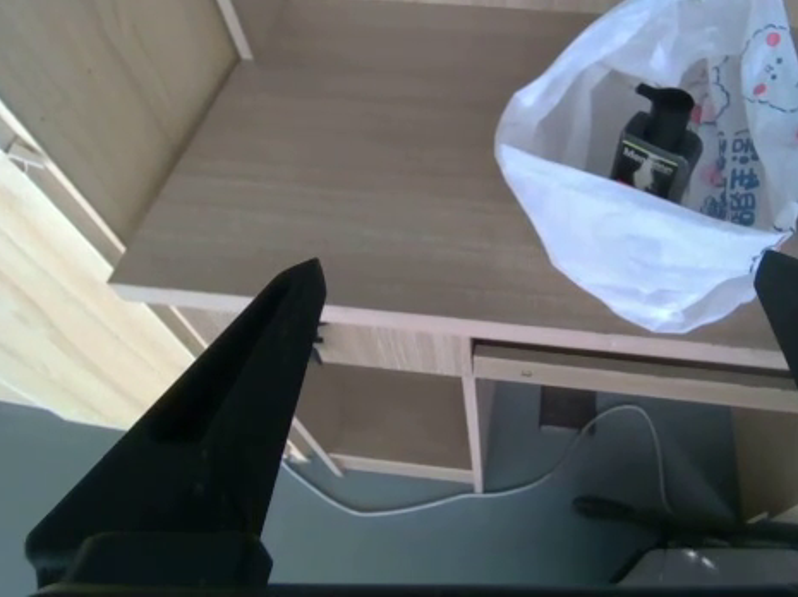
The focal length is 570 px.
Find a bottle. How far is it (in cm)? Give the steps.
Position in the image: (659, 151)
Endpoints: (625, 127), (700, 153)
Span in the image = √((700 - 625)² + (153 - 127)²) = 79 px
Actual span ≈ 6.1 cm
Depth = focal length · actual span / span in the image = 570 · 6.1 / 79 = 44.0 cm
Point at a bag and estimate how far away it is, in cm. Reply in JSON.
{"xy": [663, 256], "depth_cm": 41.3}
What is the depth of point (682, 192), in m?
0.475
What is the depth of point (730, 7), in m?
0.506
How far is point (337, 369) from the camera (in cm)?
100.3
